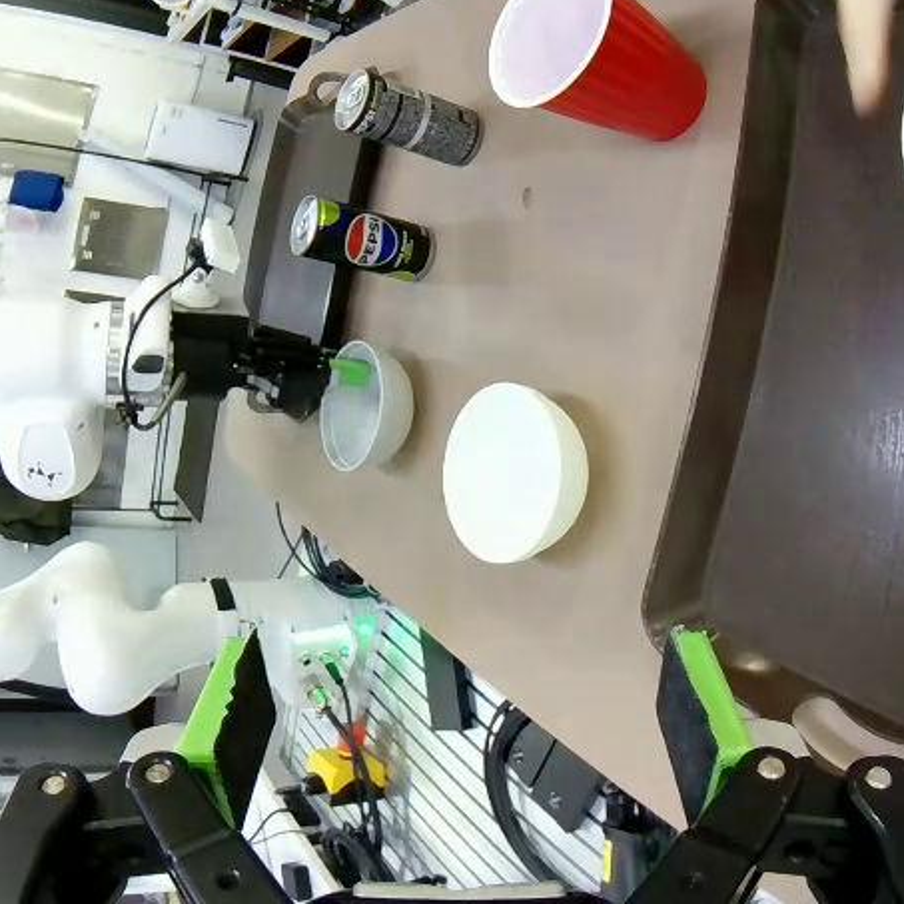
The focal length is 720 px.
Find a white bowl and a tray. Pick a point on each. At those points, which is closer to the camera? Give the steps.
White bowl: pixel (513, 453), depth ~ 45.5 cm
Tray: pixel (873, 529), depth ~ 29.4 cm
Comparison: 29.4 < 45.5
Answer: tray
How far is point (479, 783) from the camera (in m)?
0.736
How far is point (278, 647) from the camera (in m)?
0.905
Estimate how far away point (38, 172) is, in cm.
313.7
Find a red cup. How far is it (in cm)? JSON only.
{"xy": [589, 80], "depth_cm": 33.1}
